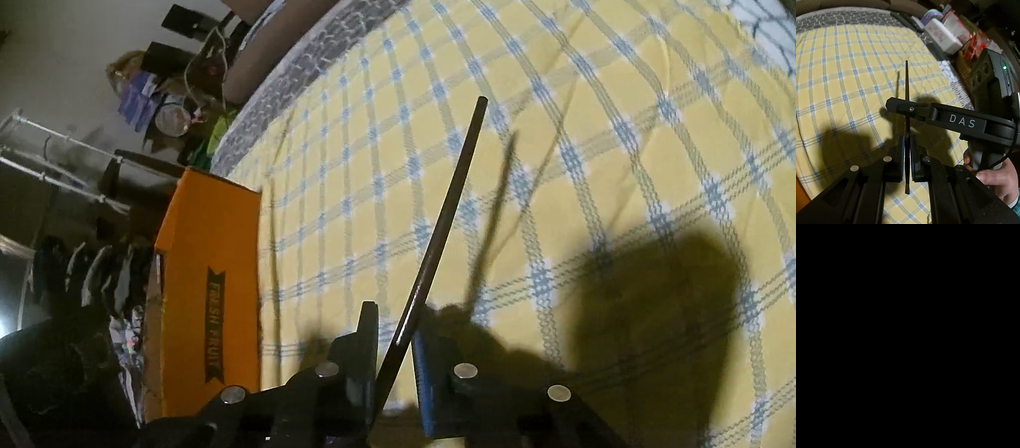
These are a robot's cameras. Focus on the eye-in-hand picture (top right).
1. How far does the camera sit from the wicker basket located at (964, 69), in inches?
Roughly 13.3 inches
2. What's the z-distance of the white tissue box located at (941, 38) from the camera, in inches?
Roughly 13.5 inches
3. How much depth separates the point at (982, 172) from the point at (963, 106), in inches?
Roughly 9.5 inches
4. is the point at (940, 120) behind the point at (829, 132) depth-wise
No
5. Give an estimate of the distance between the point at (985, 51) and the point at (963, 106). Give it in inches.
Roughly 10.3 inches
